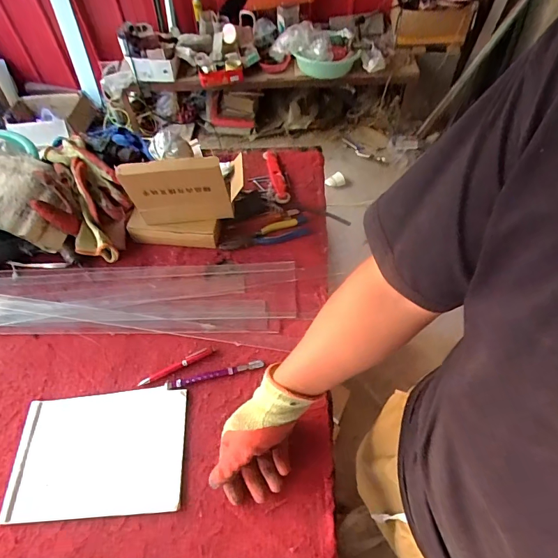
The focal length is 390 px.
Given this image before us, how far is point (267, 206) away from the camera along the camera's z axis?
2.922ft

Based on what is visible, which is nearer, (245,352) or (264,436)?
(264,436)

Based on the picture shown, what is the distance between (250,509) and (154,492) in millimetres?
144

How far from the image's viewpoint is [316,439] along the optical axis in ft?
1.93

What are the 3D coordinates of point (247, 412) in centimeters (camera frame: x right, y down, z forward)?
(-4.4, 18.8, 54.9)

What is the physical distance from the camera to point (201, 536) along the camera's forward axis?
0.55 meters

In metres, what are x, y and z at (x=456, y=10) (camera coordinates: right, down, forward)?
(1.023, -1.545, 2.253)

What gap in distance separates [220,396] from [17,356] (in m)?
0.40

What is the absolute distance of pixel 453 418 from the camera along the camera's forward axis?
1.048ft

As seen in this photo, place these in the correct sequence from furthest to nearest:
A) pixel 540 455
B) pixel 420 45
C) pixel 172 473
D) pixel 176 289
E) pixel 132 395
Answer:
pixel 420 45
pixel 176 289
pixel 132 395
pixel 172 473
pixel 540 455

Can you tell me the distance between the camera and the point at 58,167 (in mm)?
852

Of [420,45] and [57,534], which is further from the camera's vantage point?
[420,45]

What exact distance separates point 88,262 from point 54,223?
3.94 inches

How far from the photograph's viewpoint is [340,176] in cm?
220.4

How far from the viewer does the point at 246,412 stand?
0.55 metres

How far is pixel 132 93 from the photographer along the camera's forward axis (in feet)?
8.00

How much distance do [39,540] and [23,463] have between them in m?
0.12

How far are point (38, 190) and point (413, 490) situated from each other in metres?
0.85

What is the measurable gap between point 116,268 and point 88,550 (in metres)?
0.49

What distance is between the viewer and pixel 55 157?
2.800 ft

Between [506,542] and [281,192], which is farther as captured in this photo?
[281,192]

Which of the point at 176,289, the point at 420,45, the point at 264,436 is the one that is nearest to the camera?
the point at 264,436

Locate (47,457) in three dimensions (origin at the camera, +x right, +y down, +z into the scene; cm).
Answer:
(-36.8, 28.4, 62.3)
